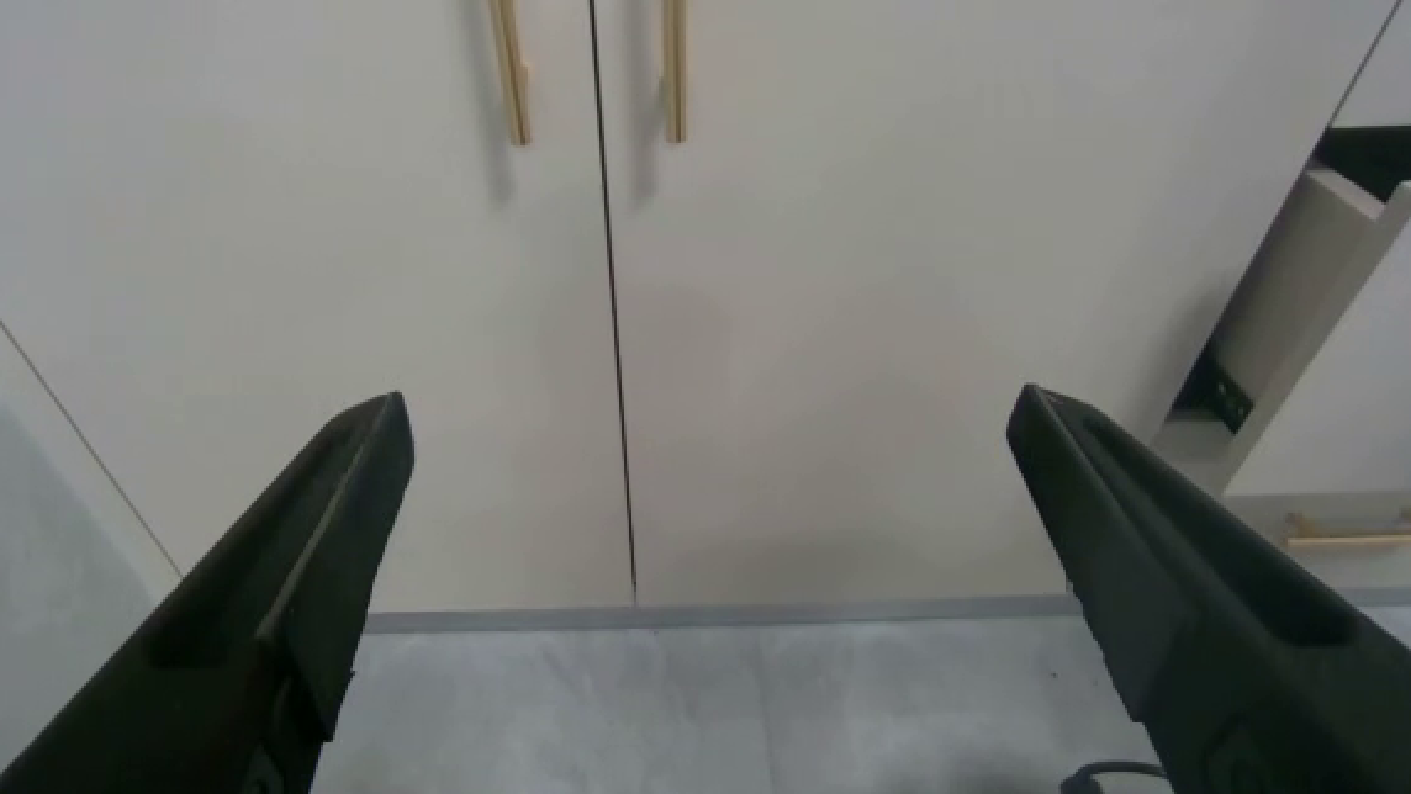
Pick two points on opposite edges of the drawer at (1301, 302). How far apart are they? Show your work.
Real size: about 20.1 cm
Edges: (1301, 178), (1301, 494)
Size in pixels = 494 - 178 = 316 px
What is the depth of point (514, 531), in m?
0.65
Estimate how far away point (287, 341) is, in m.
0.51
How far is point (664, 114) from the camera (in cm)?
42.3
